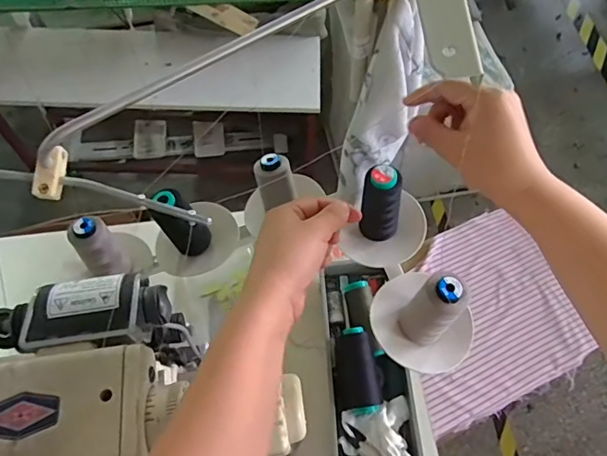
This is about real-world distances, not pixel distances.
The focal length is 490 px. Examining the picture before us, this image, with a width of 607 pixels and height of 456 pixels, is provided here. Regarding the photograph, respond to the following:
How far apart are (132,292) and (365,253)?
0.927ft

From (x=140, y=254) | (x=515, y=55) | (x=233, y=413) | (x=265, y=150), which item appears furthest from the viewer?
(x=515, y=55)

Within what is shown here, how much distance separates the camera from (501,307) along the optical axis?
112.3cm

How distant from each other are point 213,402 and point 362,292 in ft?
1.437

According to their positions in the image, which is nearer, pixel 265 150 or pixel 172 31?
pixel 172 31

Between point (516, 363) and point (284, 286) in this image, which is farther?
point (516, 363)

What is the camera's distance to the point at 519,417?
4.609ft

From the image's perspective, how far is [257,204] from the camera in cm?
73.5

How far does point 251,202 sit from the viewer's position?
29.15 inches

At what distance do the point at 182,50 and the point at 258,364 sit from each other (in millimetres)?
1296

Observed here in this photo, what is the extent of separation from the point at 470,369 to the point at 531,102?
4.462 ft

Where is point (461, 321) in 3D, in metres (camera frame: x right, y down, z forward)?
(0.188, 0.111, 0.581)

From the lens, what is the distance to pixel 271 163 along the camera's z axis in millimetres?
652

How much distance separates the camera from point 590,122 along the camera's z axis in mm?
1876

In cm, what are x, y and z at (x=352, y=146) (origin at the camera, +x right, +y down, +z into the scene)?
(5.5, -9.1, 55.0)

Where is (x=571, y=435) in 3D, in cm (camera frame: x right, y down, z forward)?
(76.1, 58.8, 137.2)

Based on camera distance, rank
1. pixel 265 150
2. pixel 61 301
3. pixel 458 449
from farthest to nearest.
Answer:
pixel 265 150
pixel 458 449
pixel 61 301

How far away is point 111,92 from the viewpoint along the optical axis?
1495mm

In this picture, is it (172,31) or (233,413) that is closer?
(233,413)

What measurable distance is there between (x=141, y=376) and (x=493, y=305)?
916 mm

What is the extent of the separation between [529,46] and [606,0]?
1.578ft

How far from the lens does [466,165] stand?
0.399 m

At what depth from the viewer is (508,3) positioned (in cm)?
220.4
